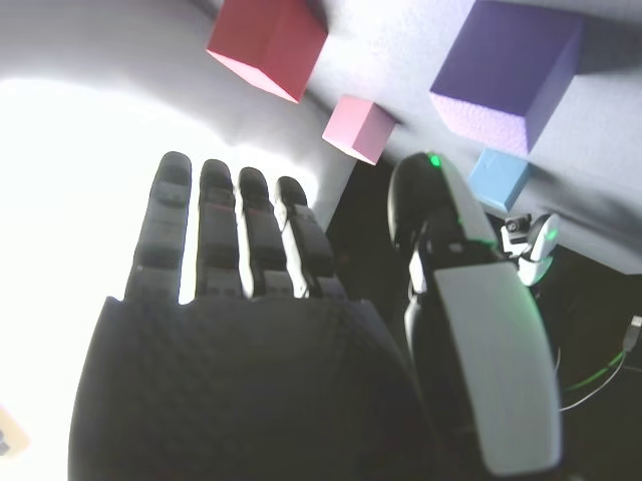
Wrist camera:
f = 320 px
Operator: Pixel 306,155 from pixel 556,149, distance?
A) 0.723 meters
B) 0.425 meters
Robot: B
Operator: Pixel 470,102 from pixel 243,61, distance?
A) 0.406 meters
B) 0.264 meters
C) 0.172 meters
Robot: C
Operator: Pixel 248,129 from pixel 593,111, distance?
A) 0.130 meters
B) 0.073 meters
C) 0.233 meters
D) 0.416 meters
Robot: D
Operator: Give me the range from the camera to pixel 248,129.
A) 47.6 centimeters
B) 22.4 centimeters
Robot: A
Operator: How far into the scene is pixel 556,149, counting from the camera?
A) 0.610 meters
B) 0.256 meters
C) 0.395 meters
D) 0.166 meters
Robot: B
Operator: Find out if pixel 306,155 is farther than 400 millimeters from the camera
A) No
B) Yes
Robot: B
